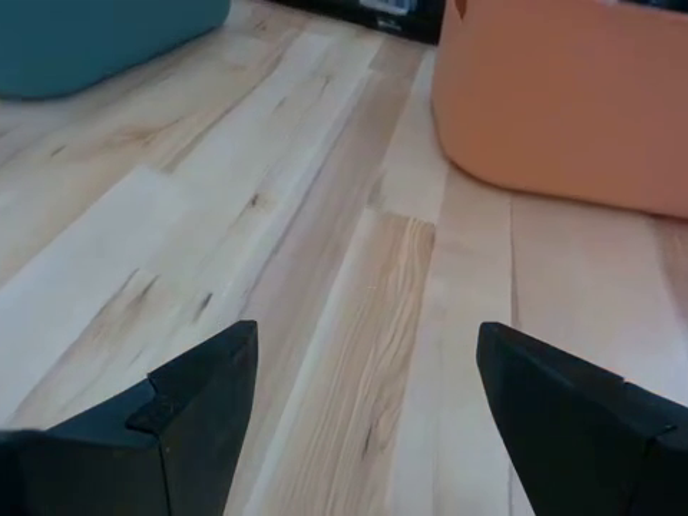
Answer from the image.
In this image, the depth of point (66,248) is roughly 21.0 centimeters.
The vector from point (682,280) to point (521,181) has a length of 10.9 centimeters.
In this image, the depth of point (356,439) is roughly 17.2 centimeters.
